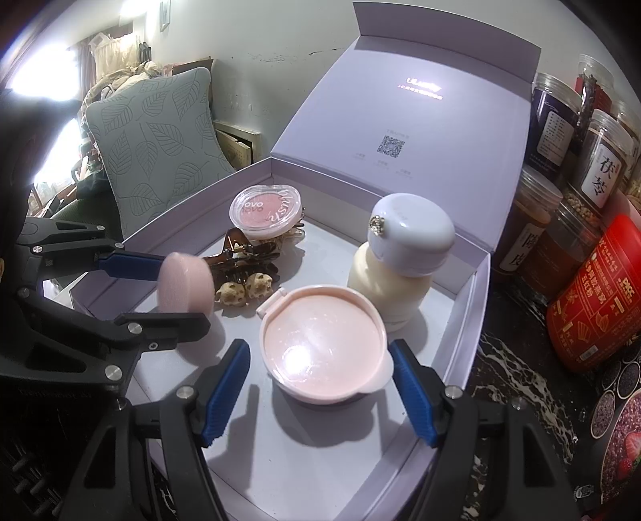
Prompt: What's nearer the camera in this picture, the point at (393, 278) or the pink lidded case seen at (324, 348)?
Response: pink lidded case seen at (324, 348)

Prompt: Where along the depth axis is the point at (205, 304), counting from the camera (centimetres)? Number only.
Response: 13.1

Prompt: What depth would a depth sensor at the camera report for the point at (137, 382) (centimetres)? Number only.
Response: 12.9

Prompt: Less than 10 cm from the camera: is that where the point at (200, 348) is? Answer yes or no.
Response: no

Prompt: Find the distance between the point at (114, 285) and the camera. I need it in centimetres. Number only.
Response: 14.2

